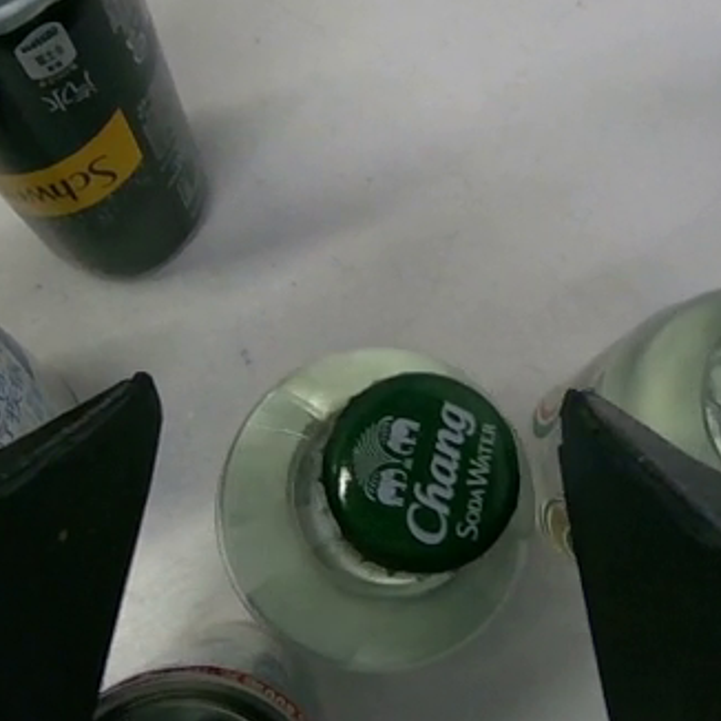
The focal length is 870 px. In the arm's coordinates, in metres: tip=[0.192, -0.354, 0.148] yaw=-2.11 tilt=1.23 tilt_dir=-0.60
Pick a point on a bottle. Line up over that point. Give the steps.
Bottle: at (416, 474)
Where the gripper would land: (356, 404)
Offset right in the image ≈ 0.004 m
Offset up in the image ≈ -0.017 m
Image right, in the arm's axes = (cos(yaw), sin(yaw)) = (cos(-2.11), sin(-2.11)) = (-0.513, -0.858)
Image up, in the arm's axes = (-sin(yaw), cos(yaw)) = (0.858, -0.513)
Move = offset right × image right + offset up × image up = 0.004 × (-0.513, -0.858) + (-0.017) × (0.858, -0.513) = (-0.017, 0.005) m
Goal = tip + move = (0.192, -0.354) + (-0.017, 0.005) = (0.175, -0.349) m
Distance to move = √((-0.017)² + 0.005²) = 0.018 m
Lined up already (within 0.02 m)? 0.018 < 0.02, so yes
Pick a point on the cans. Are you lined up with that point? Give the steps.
Cans: at (21, 12)
Where the gripper would land: (356, 404)
Offset right in the image ≈ -0.064 m
Offset up in the image ≈ 0.068 m
Image right, in the arm's axes = (cos(yaw), sin(yaw)) = (cos(-2.11), sin(-2.11)) = (-0.513, -0.858)
Image up, in the arm's axes = (-sin(yaw), cos(yaw)) = (0.858, -0.513)
Move = offset right × image right + offset up × image up = -0.064 × (-0.513, -0.858) + 0.068 × (0.858, -0.513) = (0.091, 0.020) m
Goal = tip + move = (0.192, -0.354) + (0.091, 0.020) = (0.283, -0.334) m
Distance to move = √(0.091² + 0.020²) = 0.093 m
Lined up (within 0.02 m)? 0.093 ≥ 0.02, so no
